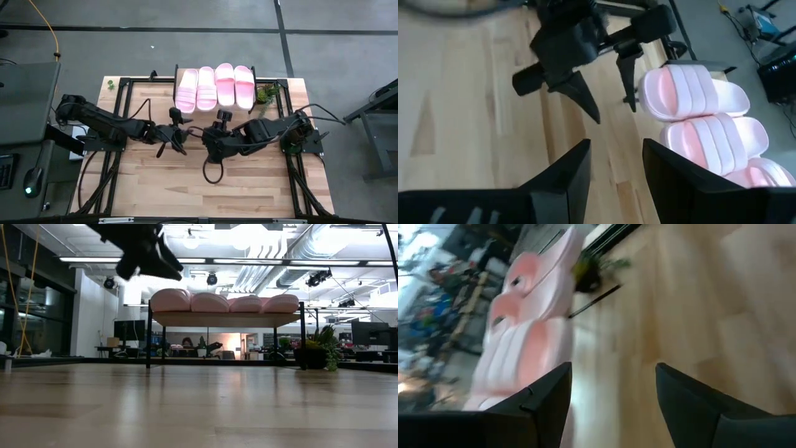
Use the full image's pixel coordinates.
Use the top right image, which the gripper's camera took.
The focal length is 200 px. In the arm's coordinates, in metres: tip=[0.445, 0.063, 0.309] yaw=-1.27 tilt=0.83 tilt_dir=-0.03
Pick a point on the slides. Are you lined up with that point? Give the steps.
Slides: at (703, 118)
Going straight down, the gripper lands at: (550, 183)
Offset right in the picture: about 0.206 m
Offset up in the picture: about 0.091 m
Picture right, in the arm's axes = (cos(yaw), sin(yaw)) = (cos(-1.27), sin(-1.27)) = (0.296, -0.955)
Picture up, in the arm's axes = (-sin(yaw), cos(yaw)) = (0.955, 0.296)
Move = offset right * picture right + offset up * picture up = 0.206 * (0.296, -0.955) + 0.091 * (0.955, 0.296) = (0.148, -0.170) m
New position = tip + move = (0.445, 0.063) + (0.148, -0.170) = (0.593, -0.107) m
Distance to move = sqrt(0.148^2 + (-0.170)^2) = 0.225 m
Lined up (within 0.02 m)? 0.225 >= 0.02, so no
